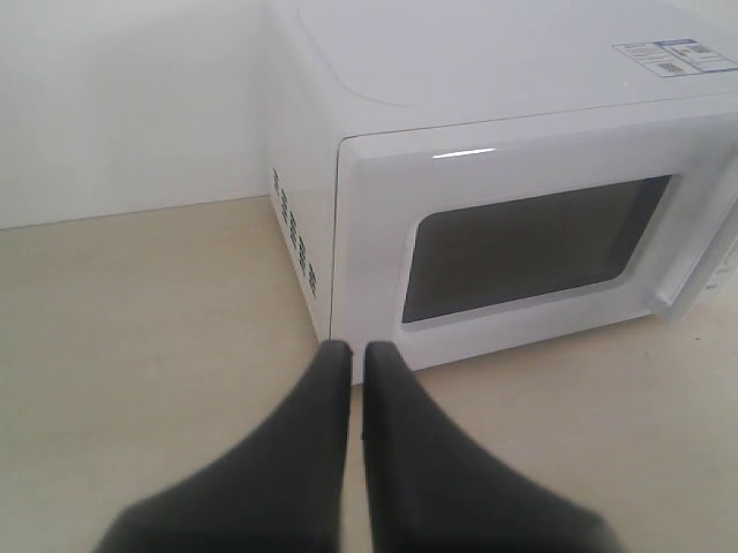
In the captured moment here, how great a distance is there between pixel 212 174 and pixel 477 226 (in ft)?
1.255

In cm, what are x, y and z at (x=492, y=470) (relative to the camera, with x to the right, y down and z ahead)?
(1.6, 2.7, 7.0)

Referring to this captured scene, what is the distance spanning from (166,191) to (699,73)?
54.8 centimetres

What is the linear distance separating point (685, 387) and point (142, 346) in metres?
0.515

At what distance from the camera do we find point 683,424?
51.0 centimetres

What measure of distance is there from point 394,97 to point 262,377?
28.3 centimetres

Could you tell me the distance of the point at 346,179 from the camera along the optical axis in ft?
1.175

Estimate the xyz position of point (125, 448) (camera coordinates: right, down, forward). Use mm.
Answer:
(-197, 161, 467)

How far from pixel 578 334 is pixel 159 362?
412 millimetres

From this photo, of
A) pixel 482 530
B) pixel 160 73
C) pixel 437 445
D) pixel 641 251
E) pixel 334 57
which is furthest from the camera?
pixel 160 73

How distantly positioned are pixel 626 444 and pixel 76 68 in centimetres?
60.8

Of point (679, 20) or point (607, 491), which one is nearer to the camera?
point (607, 491)

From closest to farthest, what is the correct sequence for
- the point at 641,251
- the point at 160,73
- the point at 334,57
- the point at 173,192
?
the point at 334,57 < the point at 641,251 < the point at 160,73 < the point at 173,192

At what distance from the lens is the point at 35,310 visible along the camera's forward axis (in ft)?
1.866

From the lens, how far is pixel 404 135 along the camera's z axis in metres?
0.358

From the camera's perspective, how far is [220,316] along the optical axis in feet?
1.890

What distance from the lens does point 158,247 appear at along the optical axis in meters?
0.647

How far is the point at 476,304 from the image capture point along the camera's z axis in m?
0.481

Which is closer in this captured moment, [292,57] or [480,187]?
[480,187]

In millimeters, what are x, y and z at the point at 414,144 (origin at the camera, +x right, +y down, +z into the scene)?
(29, -66, 351)

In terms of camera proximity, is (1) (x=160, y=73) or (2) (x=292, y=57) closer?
(2) (x=292, y=57)

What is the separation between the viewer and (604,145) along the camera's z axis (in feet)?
1.256

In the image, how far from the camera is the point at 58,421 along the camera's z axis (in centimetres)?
48.2
